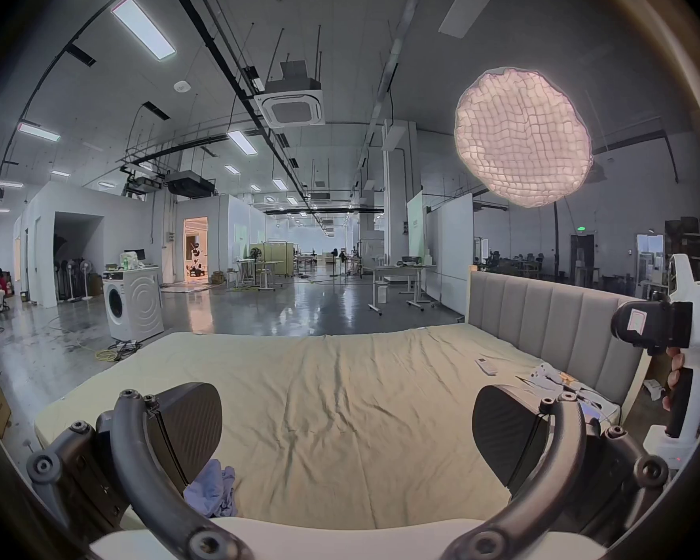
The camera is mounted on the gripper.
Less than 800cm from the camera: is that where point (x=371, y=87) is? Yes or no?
yes
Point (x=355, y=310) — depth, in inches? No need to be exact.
approximately 152in
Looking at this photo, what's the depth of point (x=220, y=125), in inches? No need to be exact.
approximately 188in
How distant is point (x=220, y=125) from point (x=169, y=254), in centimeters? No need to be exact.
approximately 453cm
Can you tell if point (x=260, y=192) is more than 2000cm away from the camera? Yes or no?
no
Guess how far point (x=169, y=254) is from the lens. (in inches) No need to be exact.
approximately 240in
